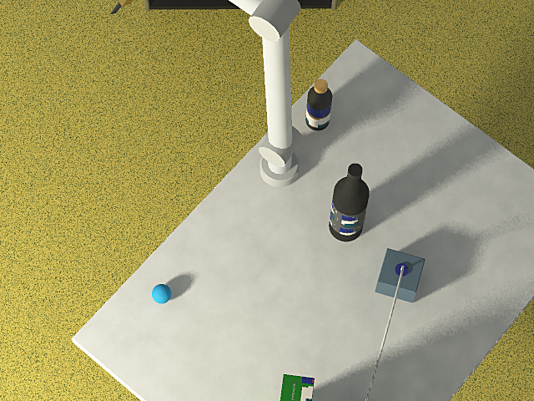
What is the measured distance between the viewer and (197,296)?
10.131ft

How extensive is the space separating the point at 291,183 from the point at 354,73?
324mm

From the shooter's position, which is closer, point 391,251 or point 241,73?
point 391,251

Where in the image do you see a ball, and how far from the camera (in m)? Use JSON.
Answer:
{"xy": [161, 293], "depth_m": 3.045}

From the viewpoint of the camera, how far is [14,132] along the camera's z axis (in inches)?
156.56

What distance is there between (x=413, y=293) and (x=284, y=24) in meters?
0.742

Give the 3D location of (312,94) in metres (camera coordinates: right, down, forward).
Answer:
(0.101, -0.235, 3.133)

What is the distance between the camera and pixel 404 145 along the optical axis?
3241mm

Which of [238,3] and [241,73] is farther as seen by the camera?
[241,73]

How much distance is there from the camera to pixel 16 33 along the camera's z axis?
4104mm

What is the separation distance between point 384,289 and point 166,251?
19.24 inches

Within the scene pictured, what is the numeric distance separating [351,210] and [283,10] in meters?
0.559

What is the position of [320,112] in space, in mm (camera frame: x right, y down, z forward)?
(121, -198, 3168)

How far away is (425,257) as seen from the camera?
3132 mm

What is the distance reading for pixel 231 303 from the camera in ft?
10.112

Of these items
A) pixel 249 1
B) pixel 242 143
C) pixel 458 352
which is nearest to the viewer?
pixel 249 1

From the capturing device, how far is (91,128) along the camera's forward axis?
398.5 centimetres

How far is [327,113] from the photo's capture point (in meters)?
3.187
